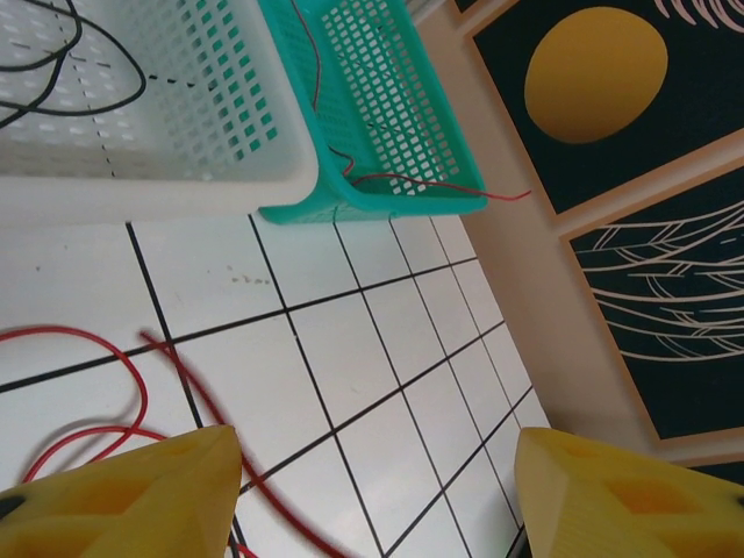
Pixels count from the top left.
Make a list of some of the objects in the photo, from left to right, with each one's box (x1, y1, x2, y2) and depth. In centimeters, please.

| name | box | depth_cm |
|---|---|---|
| white plastic basket | [0, 0, 319, 226] | 29.9 |
| red wire | [0, 326, 149, 463] | 25.5 |
| red wire | [22, 425, 167, 484] | 21.2 |
| teal plastic basket | [259, 0, 487, 223] | 52.9 |
| framed wall art | [470, 0, 744, 219] | 62.6 |
| framed wall art | [564, 159, 744, 442] | 61.3 |

